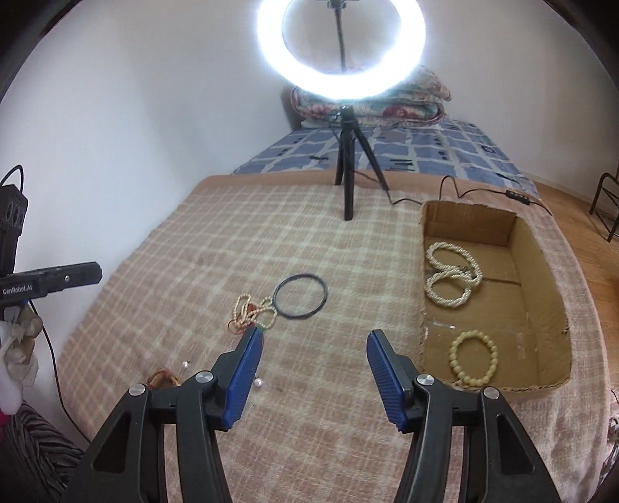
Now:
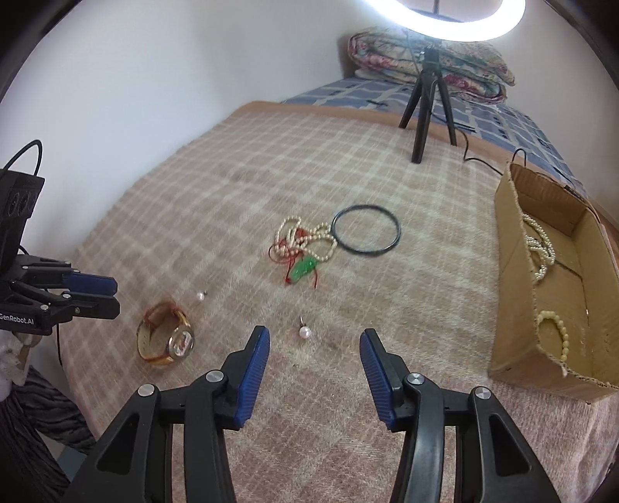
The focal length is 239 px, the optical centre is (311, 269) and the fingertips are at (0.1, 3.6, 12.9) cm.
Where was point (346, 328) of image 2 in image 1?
[287, 376]
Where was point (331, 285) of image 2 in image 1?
[274, 346]
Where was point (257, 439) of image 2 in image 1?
[237, 458]
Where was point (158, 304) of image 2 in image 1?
[156, 373]
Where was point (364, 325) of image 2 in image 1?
[300, 372]
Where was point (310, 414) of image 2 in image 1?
[268, 437]
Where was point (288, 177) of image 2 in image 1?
[239, 257]
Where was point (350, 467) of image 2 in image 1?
[303, 473]
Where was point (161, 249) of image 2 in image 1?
[151, 329]
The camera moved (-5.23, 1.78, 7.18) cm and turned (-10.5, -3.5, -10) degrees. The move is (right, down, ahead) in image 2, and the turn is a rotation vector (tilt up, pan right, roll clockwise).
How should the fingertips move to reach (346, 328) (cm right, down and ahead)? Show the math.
In image 1: (287, 376)
Lens distortion: too large to triangulate
Depth ≈ 17.6 cm
Right of the camera ≈ 2.6 cm
Down from the camera ≈ 4.5 cm
Offset = (right, down, depth) - fingertips = (2.6, 4.5, 17.6) - (0.1, 3.6, 12.9) = (2.5, 0.9, 4.7) cm
Between the fingers? no
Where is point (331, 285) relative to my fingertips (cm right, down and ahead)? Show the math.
In image 1: (274, 346)
Lens distortion: small
Corrected for the turn = (274, 346) rotated by (10.5, 3.5, 10) degrees = (281, 294)
Parallax in x = 281 - 331 = -50 px
Pixels from centre = 281 - 311 = -30 px
Depth = (focal length × move right - pixels from centre × move ahead) / parallax = (239 × (-5.23) - (-30) × 7.18) / (-50) = (-1249.97 - (-215.4)) / (-50) = -1034.57 / (-50) = 20.7 cm
Right of the camera = (x - centre x) × depth / focal length = (331 - 311) × 20.7 / 239 = 1.7 cm
Down from the camera = (y - centre y) × depth / focal length = (285 - 269) × 20.7 / 239 = 1.4 cm
Offset = (right, down, depth) - fingertips = (1.7, 1.4, 20.7) - (0.1, 3.6, 12.9) = (1.6, -2.2, 7.8) cm
Between the fingers? no
